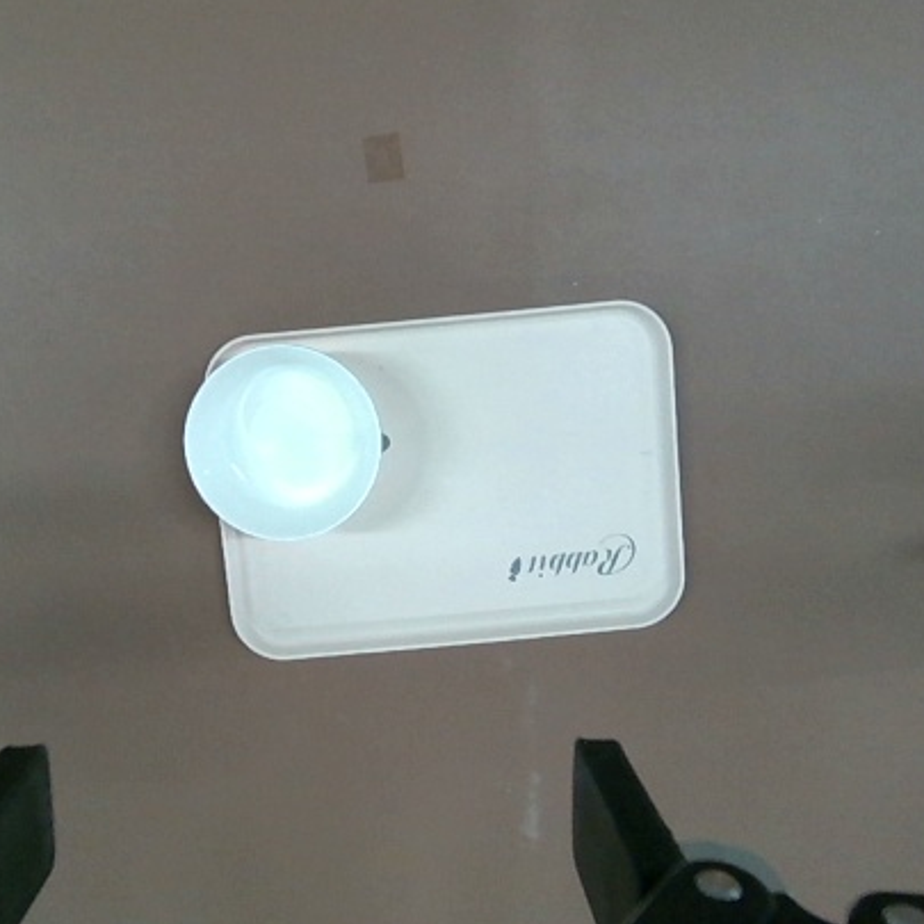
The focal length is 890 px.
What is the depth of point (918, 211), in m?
0.571
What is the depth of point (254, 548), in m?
0.597
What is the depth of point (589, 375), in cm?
58.3
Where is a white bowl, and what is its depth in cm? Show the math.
Location: (281, 436)
Edge pixels: (185, 442), (379, 442)
Span in the image = 379 - 185 = 194 px
Real span ≈ 11.9 cm
Depth = focal length * real span / span in the image = 890 * 11.9 / 194 = 54.6 cm
